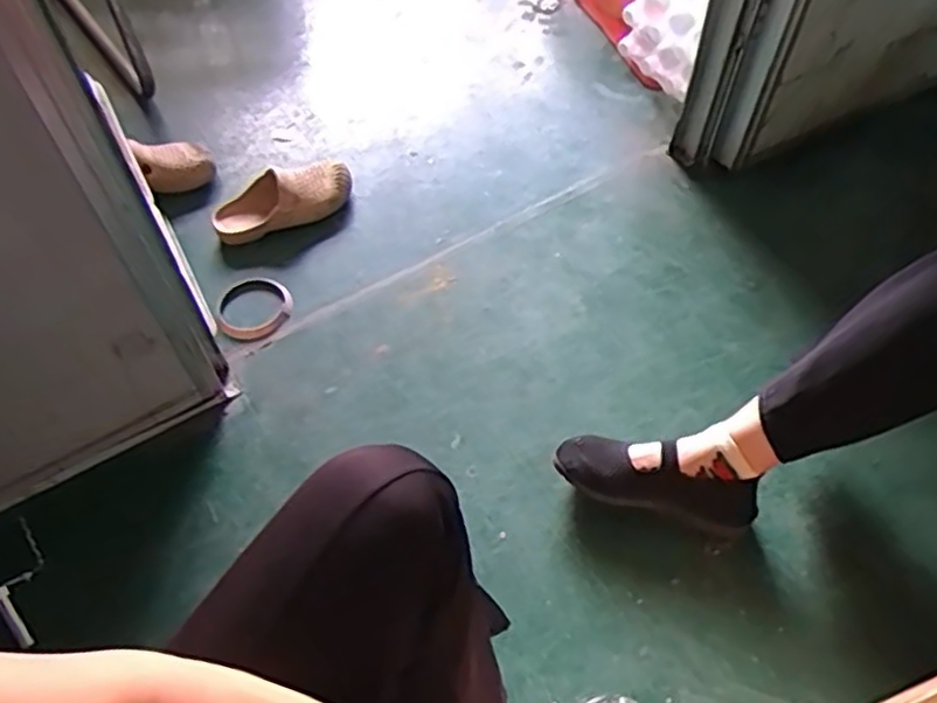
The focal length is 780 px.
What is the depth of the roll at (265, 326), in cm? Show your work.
Edges: (216, 309), (292, 309)
Physical span across the line of sight ≈ 10.7 cm
Span in the image = 292 - 216 = 76 px
Depth = focal length · physical span / span in the image = 780 · 10.7 / 76 = 109.8 cm
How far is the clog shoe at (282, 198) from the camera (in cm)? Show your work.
Edges: (211, 219), (351, 177)
Physical span across the line of sight ≈ 21.2 cm
Span in the image = √((351 - 211)² + (219 - 177)²) = 146 px
Depth = focal length · physical span / span in the image = 780 · 21.2 / 146 = 113.3 cm
